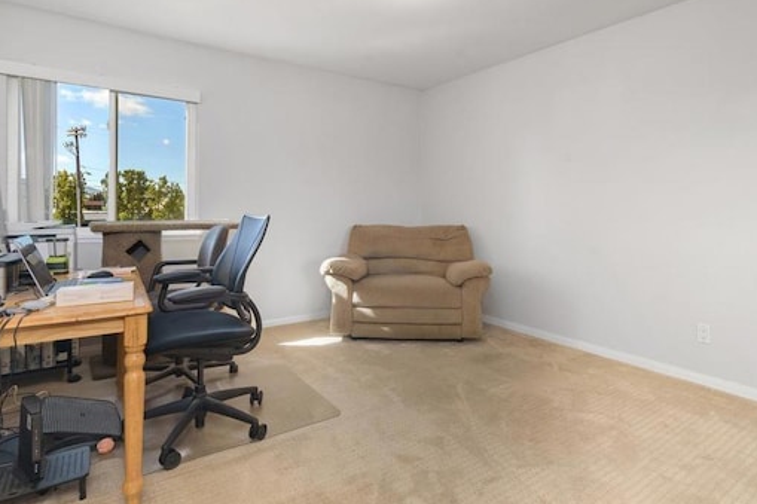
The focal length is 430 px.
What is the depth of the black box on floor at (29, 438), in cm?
157.1
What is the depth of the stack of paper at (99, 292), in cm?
159.7
